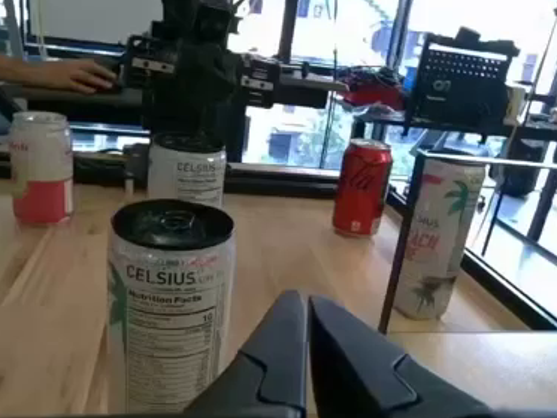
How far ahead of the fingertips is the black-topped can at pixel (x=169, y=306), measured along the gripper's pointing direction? 3.0 inches in the pointing direction.
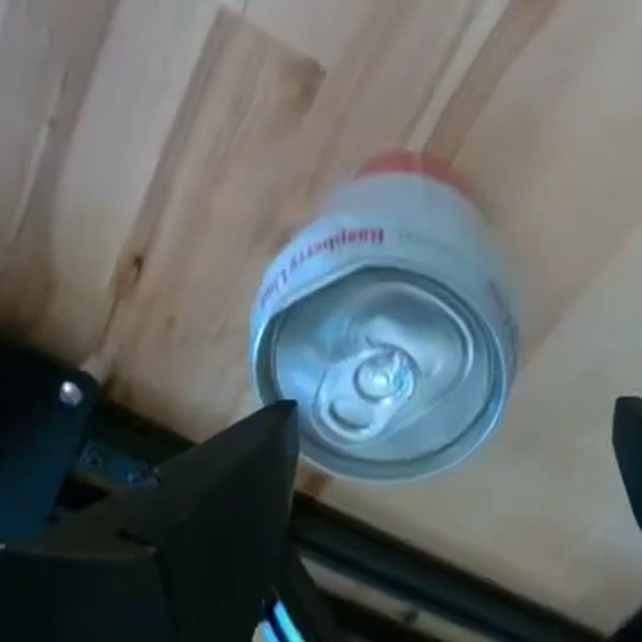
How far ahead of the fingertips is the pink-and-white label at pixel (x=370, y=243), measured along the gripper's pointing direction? 1.0 inches in the pointing direction.
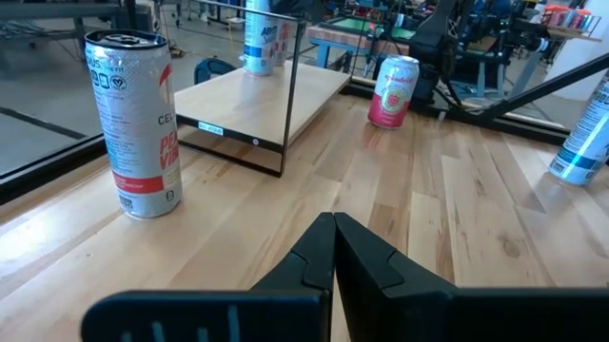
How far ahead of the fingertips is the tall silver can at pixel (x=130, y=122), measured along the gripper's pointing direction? 5.5 inches in the pointing direction.
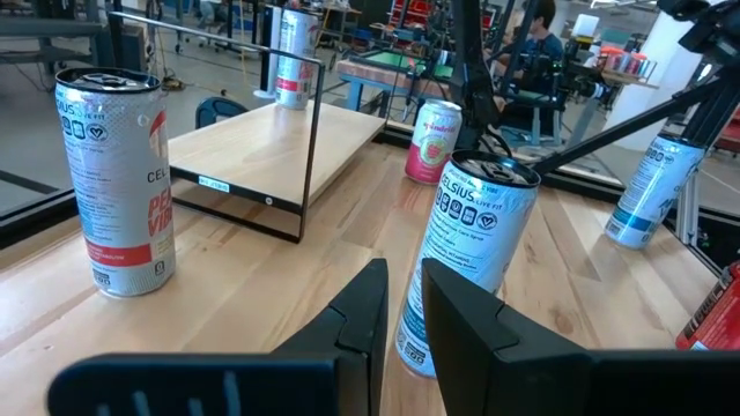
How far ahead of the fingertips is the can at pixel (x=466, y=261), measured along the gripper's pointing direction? 4.0 inches in the pointing direction.
